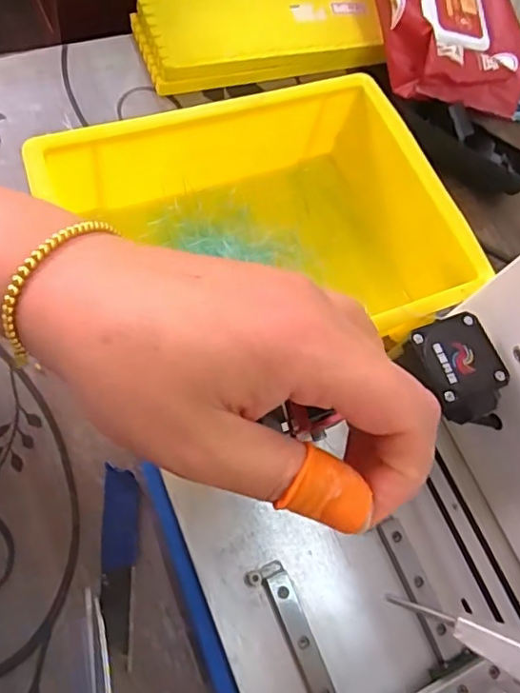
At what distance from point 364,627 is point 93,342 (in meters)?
0.237

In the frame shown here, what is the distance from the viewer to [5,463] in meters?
0.324

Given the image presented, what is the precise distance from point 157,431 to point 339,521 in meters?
0.064

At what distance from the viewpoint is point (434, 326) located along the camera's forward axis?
28.8 cm

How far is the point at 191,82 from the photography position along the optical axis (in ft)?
1.469

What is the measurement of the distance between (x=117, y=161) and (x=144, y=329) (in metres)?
0.220

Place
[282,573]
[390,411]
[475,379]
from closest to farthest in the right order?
[390,411]
[475,379]
[282,573]

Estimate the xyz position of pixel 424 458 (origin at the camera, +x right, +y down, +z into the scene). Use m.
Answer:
(0.049, 0.033, 0.173)

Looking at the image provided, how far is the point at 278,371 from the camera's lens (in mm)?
163

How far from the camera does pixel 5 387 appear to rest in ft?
1.117

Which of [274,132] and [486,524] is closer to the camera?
[486,524]

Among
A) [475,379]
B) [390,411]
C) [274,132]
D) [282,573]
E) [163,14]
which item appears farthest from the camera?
[163,14]

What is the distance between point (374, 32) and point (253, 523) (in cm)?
41.3

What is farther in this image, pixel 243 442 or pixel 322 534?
pixel 322 534

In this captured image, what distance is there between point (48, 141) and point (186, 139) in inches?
3.37

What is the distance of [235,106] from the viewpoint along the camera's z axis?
0.359m

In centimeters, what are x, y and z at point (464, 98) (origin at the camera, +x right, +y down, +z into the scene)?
(16.4, -20.0, 45.5)

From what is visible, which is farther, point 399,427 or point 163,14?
point 163,14

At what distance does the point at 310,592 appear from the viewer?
313 millimetres

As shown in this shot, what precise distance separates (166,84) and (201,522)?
33.0cm

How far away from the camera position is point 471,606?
0.329 metres

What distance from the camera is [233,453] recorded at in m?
0.170

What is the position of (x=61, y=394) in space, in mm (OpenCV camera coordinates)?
(-122, 29, 344)
